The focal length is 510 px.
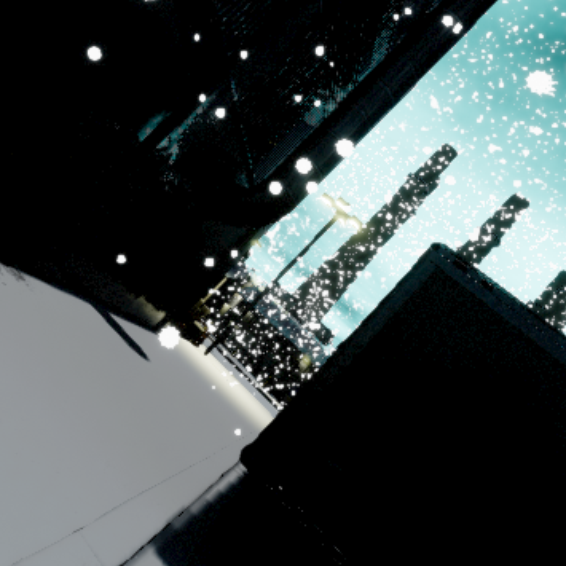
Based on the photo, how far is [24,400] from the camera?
4.34 m

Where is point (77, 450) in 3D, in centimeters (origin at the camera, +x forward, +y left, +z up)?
(445, 183, -146)

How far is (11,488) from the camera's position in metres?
3.20

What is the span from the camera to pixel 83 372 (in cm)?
644

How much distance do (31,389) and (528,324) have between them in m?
4.62

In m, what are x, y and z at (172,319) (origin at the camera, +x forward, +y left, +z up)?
(16.20, 3.61, -1.15)

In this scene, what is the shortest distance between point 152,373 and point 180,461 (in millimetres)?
3479

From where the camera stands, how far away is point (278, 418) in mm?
4951

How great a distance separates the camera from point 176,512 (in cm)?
522

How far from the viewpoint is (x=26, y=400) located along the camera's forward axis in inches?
172

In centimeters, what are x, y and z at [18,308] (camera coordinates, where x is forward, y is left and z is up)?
(627, 342, -33)

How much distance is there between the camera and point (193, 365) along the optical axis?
17205 mm

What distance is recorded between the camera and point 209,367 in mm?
21468

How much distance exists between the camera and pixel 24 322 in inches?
238
